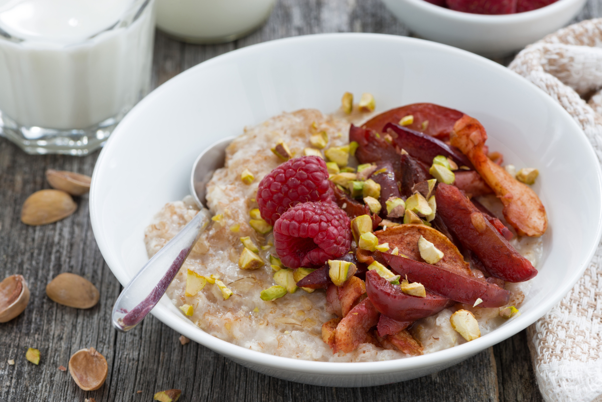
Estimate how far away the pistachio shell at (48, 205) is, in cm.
63.7
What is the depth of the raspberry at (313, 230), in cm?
56.0
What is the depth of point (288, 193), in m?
0.57
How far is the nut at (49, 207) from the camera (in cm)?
63.7
